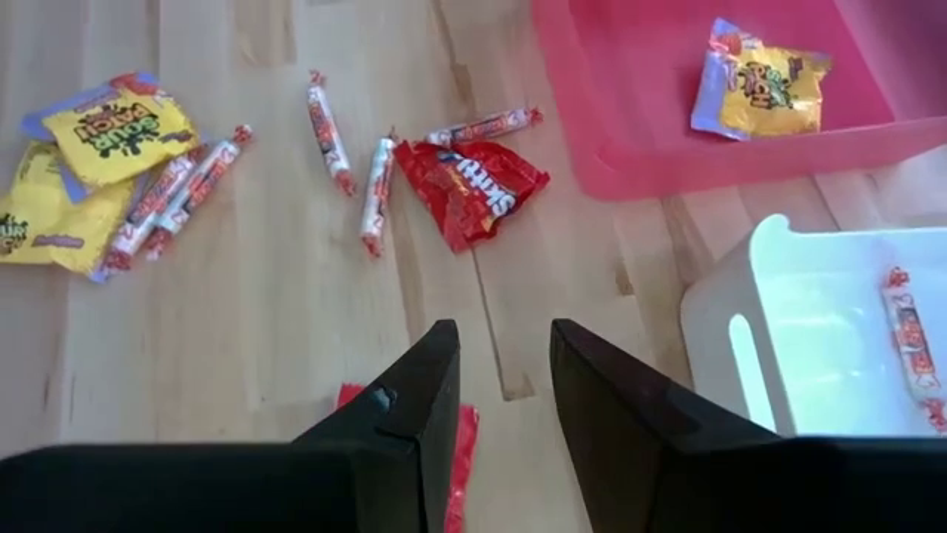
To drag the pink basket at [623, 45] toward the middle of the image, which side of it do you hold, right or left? left
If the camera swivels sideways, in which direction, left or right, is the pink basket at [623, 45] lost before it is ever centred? left
